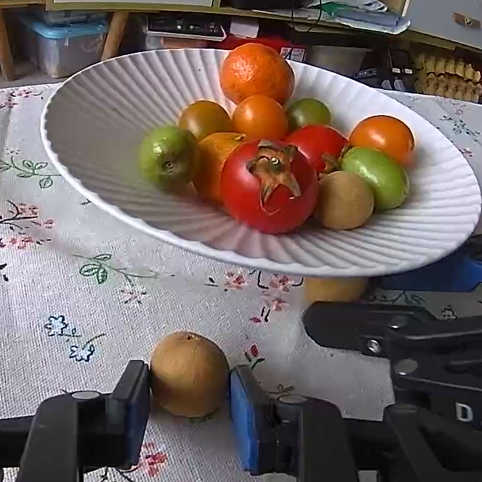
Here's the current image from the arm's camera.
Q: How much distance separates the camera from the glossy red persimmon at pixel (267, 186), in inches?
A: ~6.9 in
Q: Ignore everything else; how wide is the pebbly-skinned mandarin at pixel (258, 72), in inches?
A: ~1.6 in
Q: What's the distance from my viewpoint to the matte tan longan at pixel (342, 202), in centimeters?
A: ~19.5 cm
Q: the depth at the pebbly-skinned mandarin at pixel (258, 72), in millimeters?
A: ~250 mm
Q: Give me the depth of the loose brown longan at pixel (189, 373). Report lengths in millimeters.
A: ~142 mm
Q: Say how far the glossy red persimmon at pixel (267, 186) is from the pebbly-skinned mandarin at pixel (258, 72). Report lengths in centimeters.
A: ~10.5 cm
